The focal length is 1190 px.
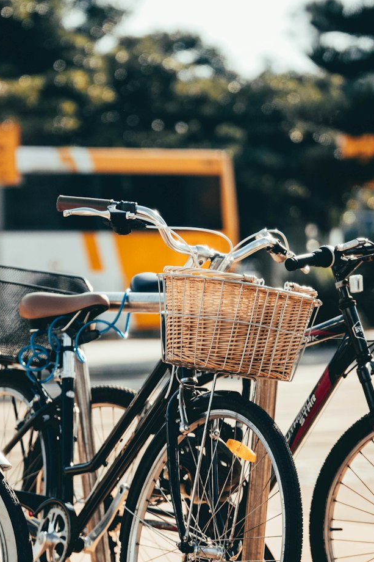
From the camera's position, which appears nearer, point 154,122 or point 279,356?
point 279,356

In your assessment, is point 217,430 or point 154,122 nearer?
point 217,430

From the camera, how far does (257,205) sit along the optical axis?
3223 centimetres

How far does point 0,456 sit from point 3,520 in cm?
16

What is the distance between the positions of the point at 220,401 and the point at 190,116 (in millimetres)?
31512

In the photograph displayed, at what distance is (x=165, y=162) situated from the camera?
879 inches

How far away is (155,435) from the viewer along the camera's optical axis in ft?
10.9

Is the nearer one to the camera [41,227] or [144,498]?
[144,498]

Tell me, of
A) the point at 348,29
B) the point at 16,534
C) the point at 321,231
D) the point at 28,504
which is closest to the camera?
the point at 16,534

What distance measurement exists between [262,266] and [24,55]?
8489mm

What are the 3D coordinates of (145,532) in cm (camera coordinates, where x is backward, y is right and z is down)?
(-441, -15, 94)

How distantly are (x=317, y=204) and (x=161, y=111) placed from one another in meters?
5.51

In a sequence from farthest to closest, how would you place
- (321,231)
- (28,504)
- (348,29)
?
(321,231)
(348,29)
(28,504)

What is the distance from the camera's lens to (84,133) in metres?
32.3

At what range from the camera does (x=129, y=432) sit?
356cm

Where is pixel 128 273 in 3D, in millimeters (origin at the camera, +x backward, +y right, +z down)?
(-21494, -1056, -137)

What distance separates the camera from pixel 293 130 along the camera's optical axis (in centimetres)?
3280

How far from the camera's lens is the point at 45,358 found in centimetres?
375

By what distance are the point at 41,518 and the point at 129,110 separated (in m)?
31.1

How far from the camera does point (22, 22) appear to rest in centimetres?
2681

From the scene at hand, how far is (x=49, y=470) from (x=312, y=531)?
32.3 inches

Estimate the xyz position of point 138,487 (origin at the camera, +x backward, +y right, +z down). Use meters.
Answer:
(-3.25, -0.13, 0.57)

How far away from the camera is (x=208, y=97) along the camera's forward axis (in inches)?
1358
